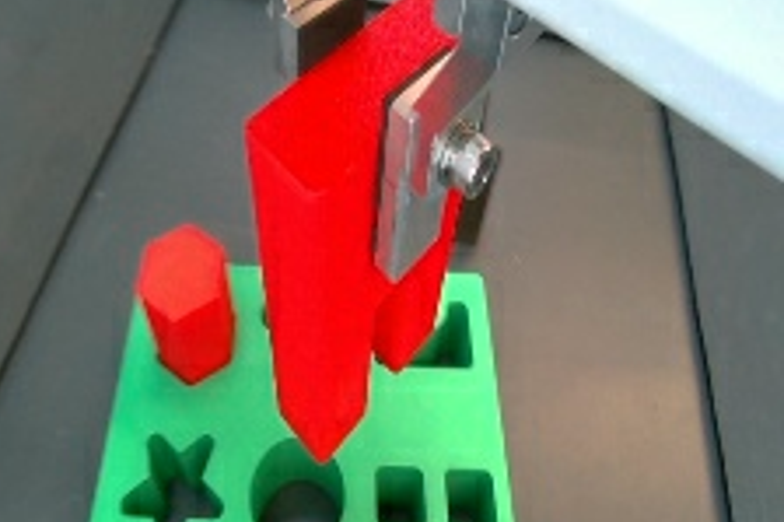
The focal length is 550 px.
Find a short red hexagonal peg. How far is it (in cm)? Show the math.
Position in the image: (183, 282)
Edges: (143, 310), (230, 299)
Span in the image = sqrt((230 - 143)**2 + (310 - 299)**2) = 88 px
Actual span ~ 4.7 cm
Depth = focal length * actual span / span in the image = 550 * 4.7 / 88 = 29.4 cm
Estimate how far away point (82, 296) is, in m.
0.421
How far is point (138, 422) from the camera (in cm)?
32.0
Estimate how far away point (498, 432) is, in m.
0.320
